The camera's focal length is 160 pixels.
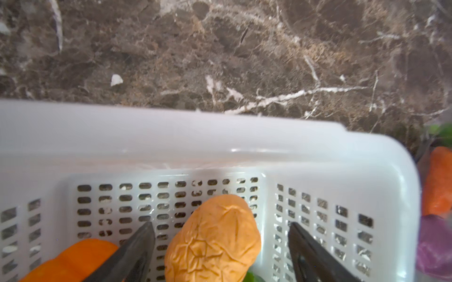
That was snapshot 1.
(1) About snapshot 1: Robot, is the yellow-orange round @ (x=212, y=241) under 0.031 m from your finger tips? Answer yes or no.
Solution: yes
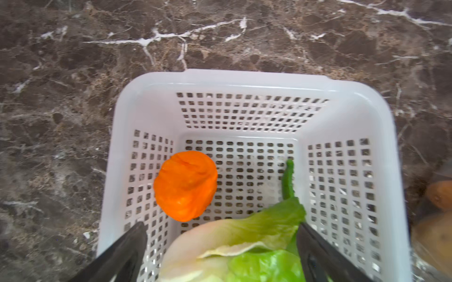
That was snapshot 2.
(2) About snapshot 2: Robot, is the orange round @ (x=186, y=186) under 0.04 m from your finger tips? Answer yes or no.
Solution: no
